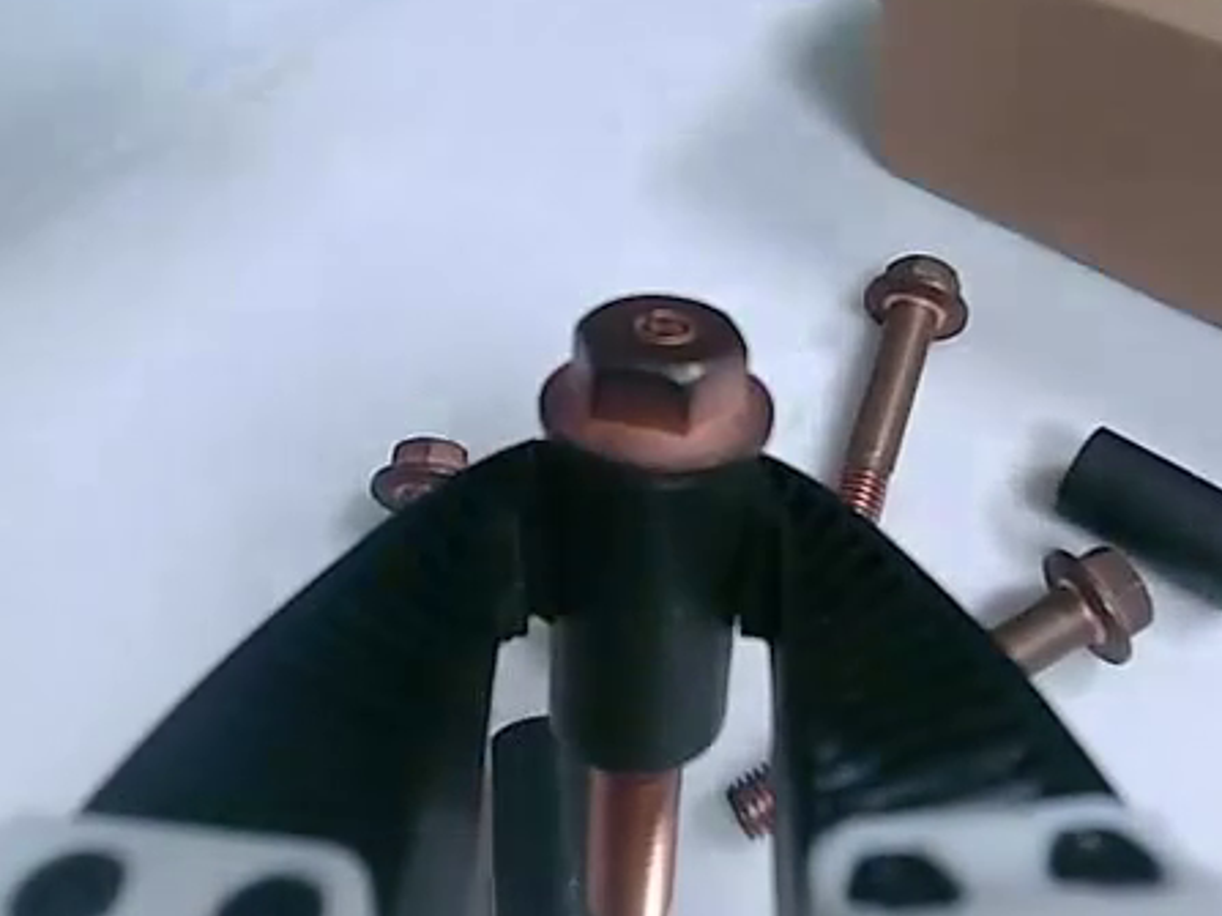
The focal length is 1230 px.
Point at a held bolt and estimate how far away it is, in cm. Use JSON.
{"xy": [654, 378], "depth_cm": 11.0}
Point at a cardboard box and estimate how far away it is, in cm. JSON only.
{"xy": [1103, 118], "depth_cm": 22.7}
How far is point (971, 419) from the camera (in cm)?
23.7
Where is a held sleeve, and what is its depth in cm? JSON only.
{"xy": [638, 624], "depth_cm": 11.8}
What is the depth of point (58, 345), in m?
0.27
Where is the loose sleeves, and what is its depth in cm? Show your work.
Position in the image: (1171, 515)
Edge pixels: (1143, 560), (1191, 474)
Apparent size = √((1191 - 1143)² + (560 - 474)²) = 98 px
Actual size ≈ 1.6 cm
Depth = focal length · actual size / apparent size = 1230 · 1.6 / 98 = 20.1 cm
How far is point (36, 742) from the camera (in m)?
0.21
